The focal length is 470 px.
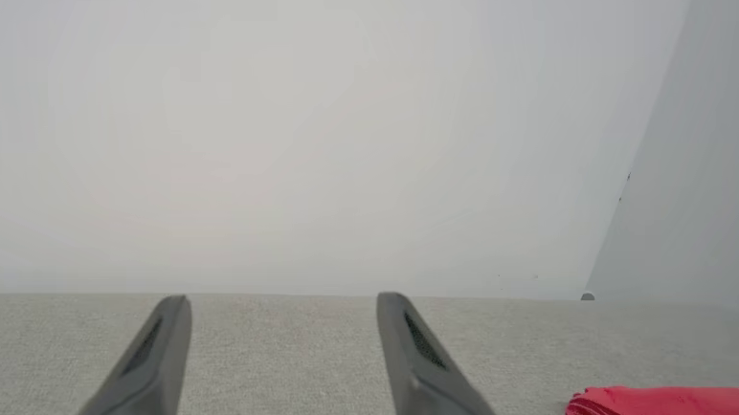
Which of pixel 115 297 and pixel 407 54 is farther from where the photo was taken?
pixel 407 54

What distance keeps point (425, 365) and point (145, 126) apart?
1.782ft

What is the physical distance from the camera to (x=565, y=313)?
1.708ft

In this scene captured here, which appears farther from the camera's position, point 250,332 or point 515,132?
point 515,132

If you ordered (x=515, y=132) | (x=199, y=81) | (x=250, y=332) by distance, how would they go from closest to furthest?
1. (x=250, y=332)
2. (x=199, y=81)
3. (x=515, y=132)

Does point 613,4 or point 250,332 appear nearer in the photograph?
point 250,332

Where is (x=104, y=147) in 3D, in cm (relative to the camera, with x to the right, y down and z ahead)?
(-31.6, -7.4, 52.3)

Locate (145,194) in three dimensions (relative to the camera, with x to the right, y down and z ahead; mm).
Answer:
(-279, -18, 555)

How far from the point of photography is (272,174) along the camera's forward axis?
60.3 centimetres

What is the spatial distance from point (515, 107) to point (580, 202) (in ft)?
0.666

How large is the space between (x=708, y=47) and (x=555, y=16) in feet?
0.858

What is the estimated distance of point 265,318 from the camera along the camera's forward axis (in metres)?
0.414

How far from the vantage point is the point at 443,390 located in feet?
0.247

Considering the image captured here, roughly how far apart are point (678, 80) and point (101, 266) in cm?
86.4

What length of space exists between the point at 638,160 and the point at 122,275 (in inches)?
31.05

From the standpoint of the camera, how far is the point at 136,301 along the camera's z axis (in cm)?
42.5

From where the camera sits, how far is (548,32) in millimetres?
670

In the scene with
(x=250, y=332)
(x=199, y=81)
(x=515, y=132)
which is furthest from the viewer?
(x=515, y=132)

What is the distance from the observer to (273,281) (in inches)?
25.52

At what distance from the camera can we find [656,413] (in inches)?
11.58

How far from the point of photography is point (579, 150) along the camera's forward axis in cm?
75.1

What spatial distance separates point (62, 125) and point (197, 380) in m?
0.369

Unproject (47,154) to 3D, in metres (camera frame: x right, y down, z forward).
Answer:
(-0.379, -0.065, 0.502)
